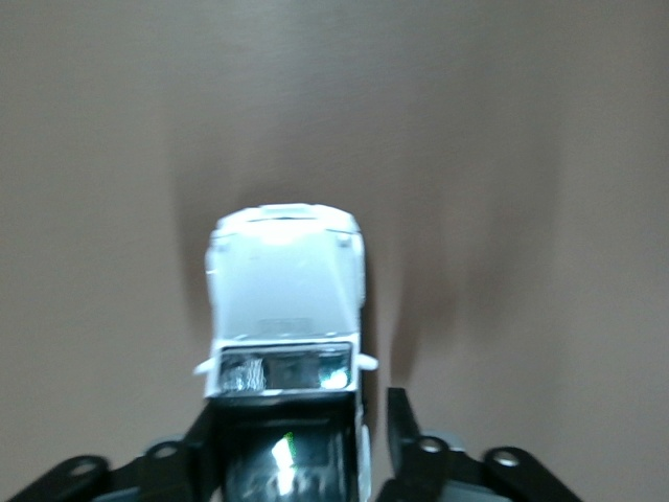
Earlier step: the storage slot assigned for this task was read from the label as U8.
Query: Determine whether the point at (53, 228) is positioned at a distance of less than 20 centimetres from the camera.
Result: Yes.
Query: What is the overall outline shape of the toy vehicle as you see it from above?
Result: Roughly a long rectangle
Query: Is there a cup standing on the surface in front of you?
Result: No, there's no cup
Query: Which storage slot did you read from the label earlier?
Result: The storage slot read from the label was U8.
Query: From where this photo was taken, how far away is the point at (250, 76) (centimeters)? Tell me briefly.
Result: 14.4 centimetres from the camera.
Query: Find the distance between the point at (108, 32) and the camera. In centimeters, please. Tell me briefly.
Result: About 14.2 centimetres.
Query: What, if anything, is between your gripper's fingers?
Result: A white toy vehicle
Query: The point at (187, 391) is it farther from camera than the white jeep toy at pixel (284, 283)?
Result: Yes.
